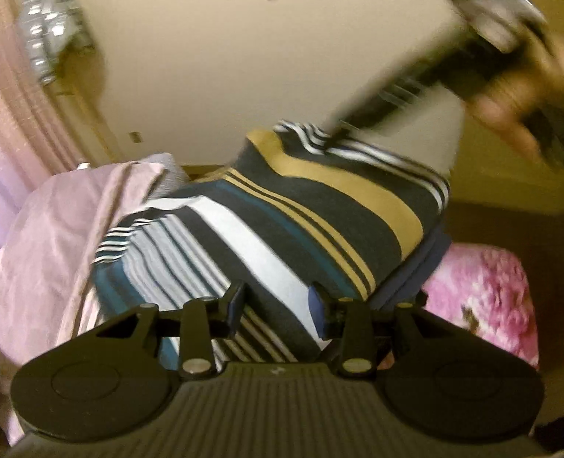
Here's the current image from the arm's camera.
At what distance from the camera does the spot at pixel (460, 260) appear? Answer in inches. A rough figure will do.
17 in
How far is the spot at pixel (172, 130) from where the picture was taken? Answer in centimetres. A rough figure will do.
156 cm
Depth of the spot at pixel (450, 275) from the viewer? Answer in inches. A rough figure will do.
16 in
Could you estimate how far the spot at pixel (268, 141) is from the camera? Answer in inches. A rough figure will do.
11 in
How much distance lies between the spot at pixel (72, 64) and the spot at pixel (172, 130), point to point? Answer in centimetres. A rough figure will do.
88 cm
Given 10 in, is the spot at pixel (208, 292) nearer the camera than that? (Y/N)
Y
